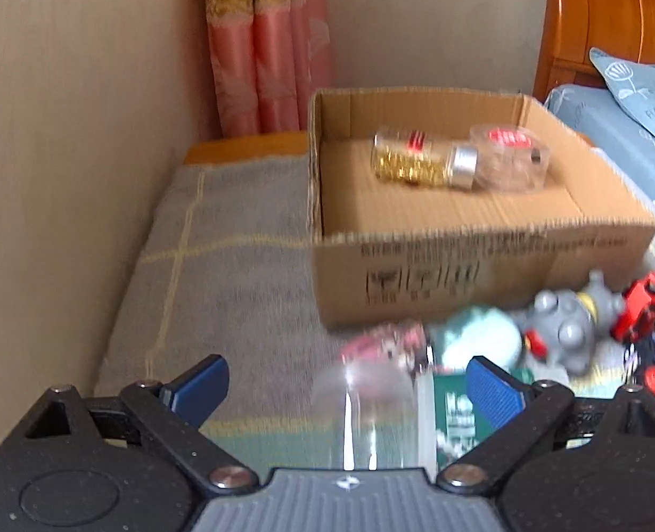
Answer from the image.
Of the cardboard box at pixel (485, 271) and the red label at pixel (510, 137), the one in front from the camera's view is the cardboard box.
The estimated depth of the red toy truck at pixel (648, 305) from the camera is 20.2 cm.
In camera coordinates, the blanket at pixel (224, 271) has a depth of 30.0 cm.
Of the wooden headboard at pixel (640, 5) and the green-and-white bottle at pixel (451, 409), the one with the larger depth is the wooden headboard.
The distance between the camera and point (463, 397) comes out to 18.0 cm.
